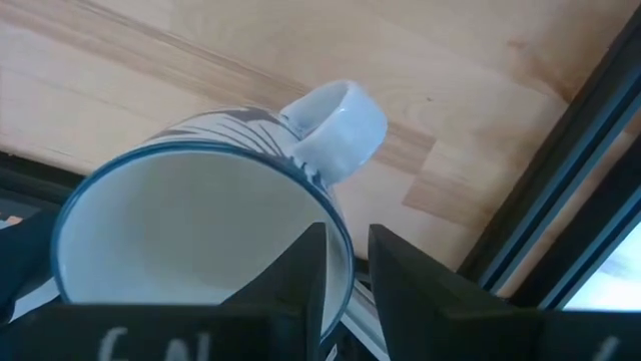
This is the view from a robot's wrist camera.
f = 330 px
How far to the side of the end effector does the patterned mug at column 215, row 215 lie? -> 4.8 cm left.
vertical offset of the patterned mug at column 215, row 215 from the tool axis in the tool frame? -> 0.2 cm up.
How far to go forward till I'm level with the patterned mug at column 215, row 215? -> Approx. 1.0 cm.
